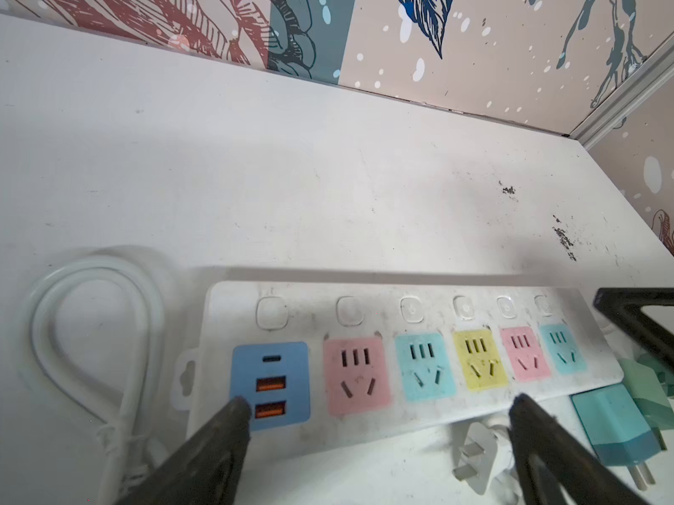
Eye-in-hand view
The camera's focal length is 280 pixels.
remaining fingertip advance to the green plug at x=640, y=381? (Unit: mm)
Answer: The green plug at x=640, y=381: 104 mm.
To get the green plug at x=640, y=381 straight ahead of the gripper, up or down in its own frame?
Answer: Move the gripper down.
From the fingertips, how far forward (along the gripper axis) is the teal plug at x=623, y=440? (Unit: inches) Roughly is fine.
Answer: Something like 2 in.
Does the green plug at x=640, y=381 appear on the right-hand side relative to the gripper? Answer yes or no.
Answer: yes
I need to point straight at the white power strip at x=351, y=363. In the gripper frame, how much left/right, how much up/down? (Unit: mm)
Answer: Move 13 mm left and 31 mm down.
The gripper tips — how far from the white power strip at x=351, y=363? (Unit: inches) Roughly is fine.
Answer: The white power strip at x=351, y=363 is 2 in away.
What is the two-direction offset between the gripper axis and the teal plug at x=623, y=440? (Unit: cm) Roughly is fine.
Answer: Move 18 cm right and 12 cm down.
